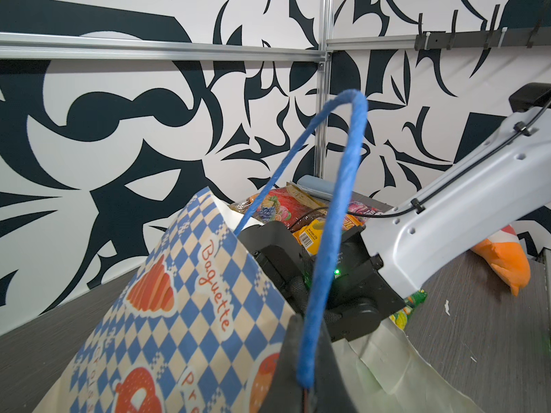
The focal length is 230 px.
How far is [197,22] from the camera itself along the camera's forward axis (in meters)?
0.514

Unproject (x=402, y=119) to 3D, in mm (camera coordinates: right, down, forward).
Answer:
(396, -253, 667)

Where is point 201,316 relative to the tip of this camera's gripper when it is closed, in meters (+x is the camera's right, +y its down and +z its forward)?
(-0.051, 0.010, 0.041)

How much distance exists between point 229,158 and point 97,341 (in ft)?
1.773

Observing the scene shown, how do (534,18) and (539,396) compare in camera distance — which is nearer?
(539,396)

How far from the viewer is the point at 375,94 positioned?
0.700 metres

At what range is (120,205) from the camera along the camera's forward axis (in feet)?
1.778

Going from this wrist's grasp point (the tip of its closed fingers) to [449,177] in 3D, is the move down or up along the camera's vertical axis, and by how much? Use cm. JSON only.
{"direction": "up", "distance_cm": 7.0}

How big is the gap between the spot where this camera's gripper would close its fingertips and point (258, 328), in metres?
0.024

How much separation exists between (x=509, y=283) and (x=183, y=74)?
31.26 inches

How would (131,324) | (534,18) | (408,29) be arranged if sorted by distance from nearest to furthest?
(131,324) → (534,18) → (408,29)

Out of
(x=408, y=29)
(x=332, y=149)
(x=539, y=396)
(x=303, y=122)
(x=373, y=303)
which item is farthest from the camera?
(x=332, y=149)

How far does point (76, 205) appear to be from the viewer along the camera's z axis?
494mm

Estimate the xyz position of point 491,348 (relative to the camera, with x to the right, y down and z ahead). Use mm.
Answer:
(361, 223, 350)

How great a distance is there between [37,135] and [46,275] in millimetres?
244

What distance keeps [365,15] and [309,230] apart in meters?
0.626

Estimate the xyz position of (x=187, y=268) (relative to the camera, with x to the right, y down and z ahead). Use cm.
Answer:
(-5.7, 3.8, 16.4)

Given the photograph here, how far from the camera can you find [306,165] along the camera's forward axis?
3.052 feet

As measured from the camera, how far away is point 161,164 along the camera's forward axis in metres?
0.569

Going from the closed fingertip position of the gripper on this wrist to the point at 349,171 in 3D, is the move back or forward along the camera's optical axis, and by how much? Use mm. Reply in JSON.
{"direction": "back", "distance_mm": 33}

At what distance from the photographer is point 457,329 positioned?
381mm

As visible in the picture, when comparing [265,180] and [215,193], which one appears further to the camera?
[265,180]

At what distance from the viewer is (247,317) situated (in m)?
0.116

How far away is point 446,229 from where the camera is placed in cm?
17.5

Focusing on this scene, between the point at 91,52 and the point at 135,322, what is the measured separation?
436mm

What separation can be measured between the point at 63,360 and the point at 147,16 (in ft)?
1.857
